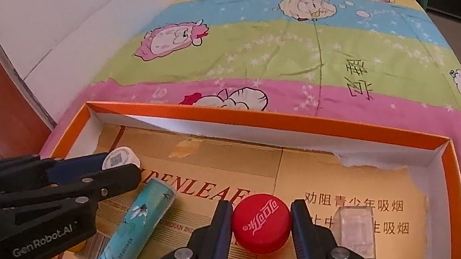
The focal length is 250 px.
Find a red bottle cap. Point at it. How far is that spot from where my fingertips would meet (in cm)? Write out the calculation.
Where the fingertips would meet: pixel (265, 211), depth ≈ 12.9 cm
Red bottle cap: pixel (262, 220), depth ≈ 11.2 cm
Forward = object depth - fingertip depth = 11.2 - 12.9 = -1.7 cm
Right of the fingertips ≈ -0.2 cm
Down from the fingertips ≈ 0.0 cm
Total distance = √(forward² + right² + down²) = √((-1.7)² + (-0.2)² + 0.0²) = 1.7 cm
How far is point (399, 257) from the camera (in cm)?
11.5
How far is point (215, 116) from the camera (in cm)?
16.4
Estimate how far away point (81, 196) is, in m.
0.100
